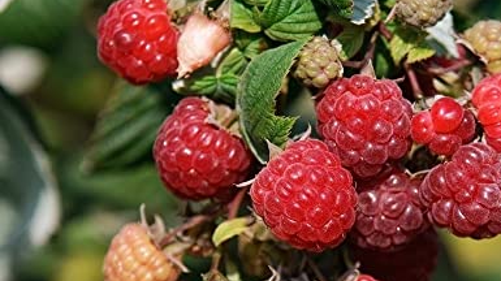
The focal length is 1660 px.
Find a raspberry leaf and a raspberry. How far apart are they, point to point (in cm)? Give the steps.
Raspberry leaf: at (264, 99), depth ≈ 32.1 cm
Raspberry: at (306, 197), depth ≈ 31.1 cm
Gap across the image ≈ 2.0 cm
Depth gap = 32.1 − 31.1 = 1.0 cm
Straight-line distance = √(gap across the image² + depth gap²) = √(2.0² + 1.0²) = 2.2 cm
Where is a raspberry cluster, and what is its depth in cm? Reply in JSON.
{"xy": [309, 215], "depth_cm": 31.3}
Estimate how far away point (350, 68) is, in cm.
33.9
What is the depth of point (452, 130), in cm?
32.3
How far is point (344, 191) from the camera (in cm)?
31.8
